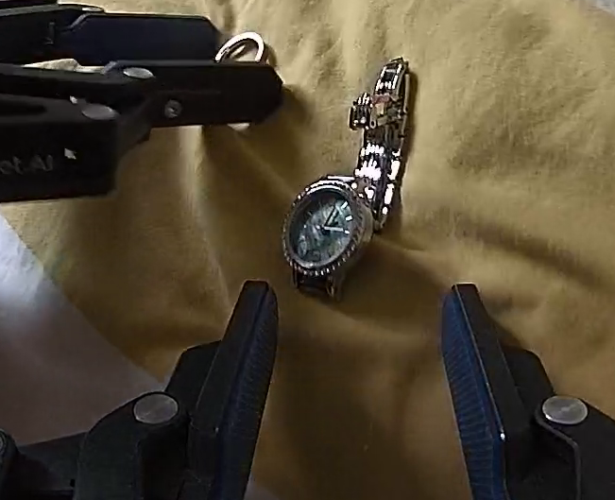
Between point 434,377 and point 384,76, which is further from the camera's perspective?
point 384,76

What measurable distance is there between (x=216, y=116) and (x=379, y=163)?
49 mm

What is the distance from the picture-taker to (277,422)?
13.1 centimetres

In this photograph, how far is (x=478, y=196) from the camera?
129mm

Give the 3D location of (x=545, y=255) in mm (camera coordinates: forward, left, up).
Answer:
(118, -51, -2)

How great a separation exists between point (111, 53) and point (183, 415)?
0.141 meters

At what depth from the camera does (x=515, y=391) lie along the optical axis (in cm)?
8.2

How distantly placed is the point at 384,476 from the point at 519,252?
5.6 cm

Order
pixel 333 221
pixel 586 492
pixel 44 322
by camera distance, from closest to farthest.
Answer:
pixel 586 492 < pixel 333 221 < pixel 44 322

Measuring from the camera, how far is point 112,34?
0.179 meters

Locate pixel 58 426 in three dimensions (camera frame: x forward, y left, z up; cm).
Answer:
(14.9, 7.0, -5.2)

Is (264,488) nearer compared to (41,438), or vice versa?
(264,488)

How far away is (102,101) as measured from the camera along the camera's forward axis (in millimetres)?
130

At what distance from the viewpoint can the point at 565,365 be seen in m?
0.108

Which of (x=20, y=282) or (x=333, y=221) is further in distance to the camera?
(x=20, y=282)

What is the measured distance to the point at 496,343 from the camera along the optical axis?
94mm

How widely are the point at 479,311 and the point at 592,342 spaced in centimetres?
2.7

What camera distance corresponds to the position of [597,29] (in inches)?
5.22

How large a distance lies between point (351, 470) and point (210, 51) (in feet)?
0.461

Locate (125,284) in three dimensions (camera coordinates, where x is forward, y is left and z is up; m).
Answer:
(0.162, 0.052, -0.011)

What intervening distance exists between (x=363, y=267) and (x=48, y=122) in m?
0.077

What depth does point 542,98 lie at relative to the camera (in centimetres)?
13.1

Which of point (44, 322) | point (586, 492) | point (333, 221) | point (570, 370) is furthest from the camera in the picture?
point (44, 322)
